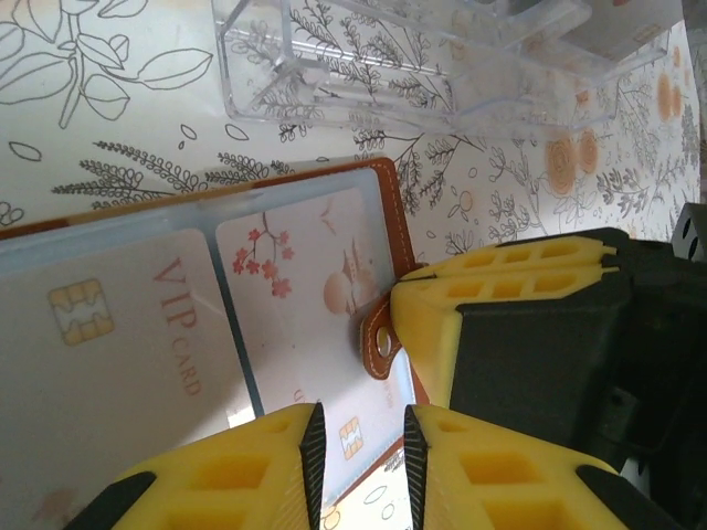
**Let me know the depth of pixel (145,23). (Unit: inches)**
about 4.0 in

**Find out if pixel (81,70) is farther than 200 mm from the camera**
no

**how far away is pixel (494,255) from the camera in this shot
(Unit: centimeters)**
about 13.9 cm

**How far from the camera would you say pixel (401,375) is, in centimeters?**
about 16.0 cm

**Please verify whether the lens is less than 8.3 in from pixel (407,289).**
yes

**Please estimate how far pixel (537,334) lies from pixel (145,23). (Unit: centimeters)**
about 11.8 cm

